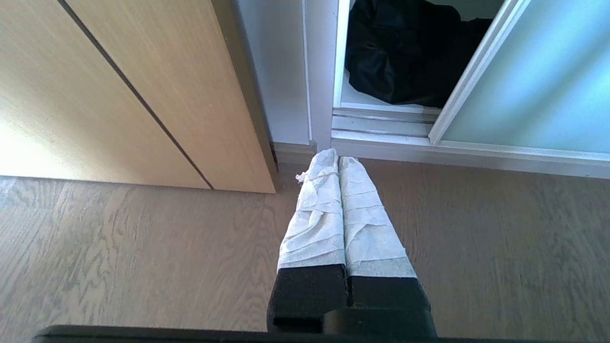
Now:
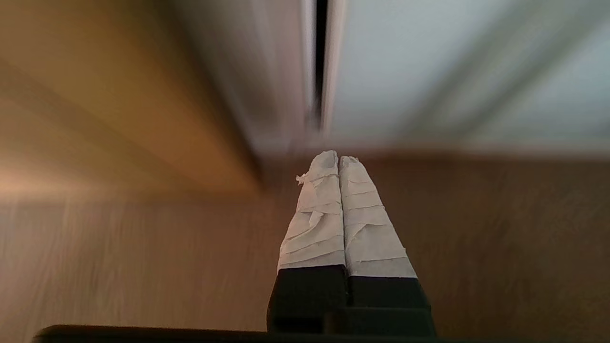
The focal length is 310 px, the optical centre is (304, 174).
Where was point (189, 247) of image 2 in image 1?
[188, 243]
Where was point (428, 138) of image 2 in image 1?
[467, 141]
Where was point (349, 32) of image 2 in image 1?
out of view
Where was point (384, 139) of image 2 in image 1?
[416, 139]
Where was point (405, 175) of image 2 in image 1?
[439, 184]
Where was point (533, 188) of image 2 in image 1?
[595, 210]
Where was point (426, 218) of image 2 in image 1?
[464, 234]
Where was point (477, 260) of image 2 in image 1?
[529, 288]
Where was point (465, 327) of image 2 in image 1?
out of view
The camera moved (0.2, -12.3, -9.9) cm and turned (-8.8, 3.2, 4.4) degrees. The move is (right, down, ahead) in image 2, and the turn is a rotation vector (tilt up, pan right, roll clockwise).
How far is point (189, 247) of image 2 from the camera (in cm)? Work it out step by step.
Same point in image 1: (188, 243)
Lens distortion: small
With the camera's turn undone = (188, 243) rotated by (8.8, -3.2, -4.4) degrees = (175, 205)
Parallax in y = 205 - 247 = -42 px
Pixels from centre = 205 - 174 = 31 px
Depth = (focal length * move down - pixels from centre * move ahead) / parallax = (310 * (-12.3) - 31 * (-9.9)) / (-42) = (-3813 - (-306.9)) / (-42) = -3506.1 / (-42) = 83.5 cm
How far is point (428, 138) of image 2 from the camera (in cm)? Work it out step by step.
Same point in image 1: (467, 141)
Lens distortion: small
With the camera's turn undone = (467, 141) rotated by (8.8, -3.2, -4.4) degrees = (445, 81)
Parallax in y = 81 - 138 = -57 px
Pixels from centre = 81 - 174 = -93 px
Depth = (focal length * move down - pixels from centre * move ahead) / parallax = (310 * (-12.3) - (-93) * (-9.9)) / (-57) = (-3813 - 920.7) / (-57) = -4733.7 / (-57) = 83.0 cm
